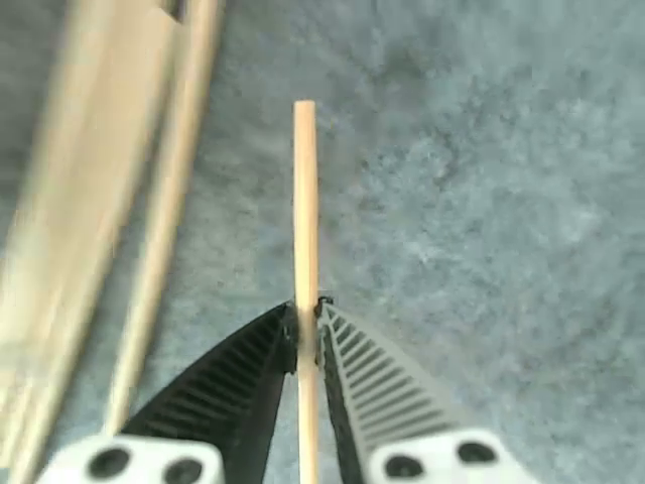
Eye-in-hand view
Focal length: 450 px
[request] How far into the scene is the spot at (265,29), counting from the camera?
[reply] Approximately 11.1 cm.
[request] Estimate the distance that separates the spot at (546,431) and the single chopstick seen at (305,203).
[reply] Around 10.3 cm, point to point.
[request] please estimate depth for the spot at (546,431)
[reply] It's roughly 14.2 cm from the lens.
[request] How far is the spot at (308,114) from the spot at (276,273)?
[reply] roughly 4.7 cm
[request] Please report the distance between the lens and the single chopstick seen at (305,203).
[reply] 12.4 cm or so.
[request] Can you tell how far the spot at (308,114) is from the camera?
[reply] It's 11.6 cm away.
[request] Is the spot at (346,279) further away from the camera than the spot at (134,19)? (yes/no)
[reply] yes
[request] depth of the spot at (576,177)
[reply] Roughly 11.5 cm from the viewpoint.
